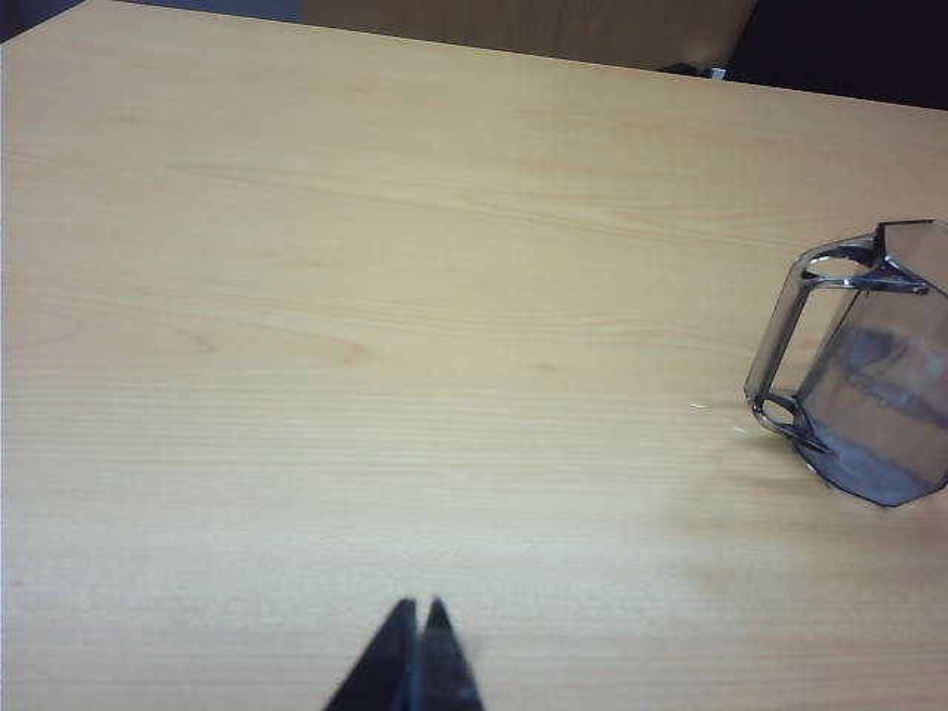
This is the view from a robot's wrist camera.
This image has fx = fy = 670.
the mug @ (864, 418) left-right relation to gripper: right
the mug ahead of fingertips along the gripper's pointing direction: 16.5 centimetres
